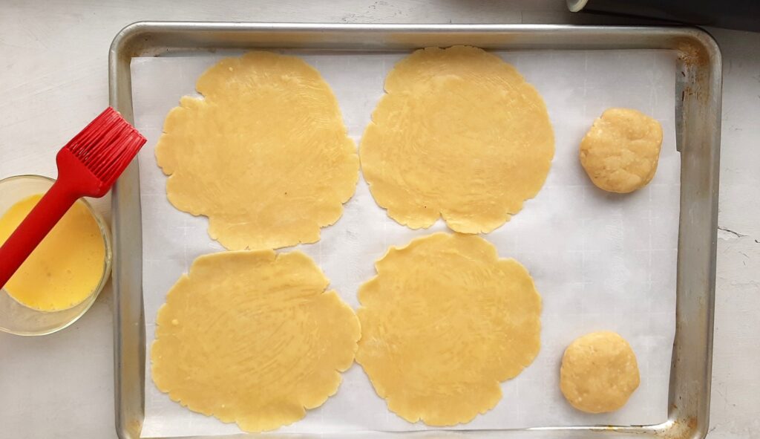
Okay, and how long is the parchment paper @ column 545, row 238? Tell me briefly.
Best guess, 40.5 cm.
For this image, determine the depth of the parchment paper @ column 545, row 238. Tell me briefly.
The parchment paper @ column 545, row 238 sits about 57.4 cm away.
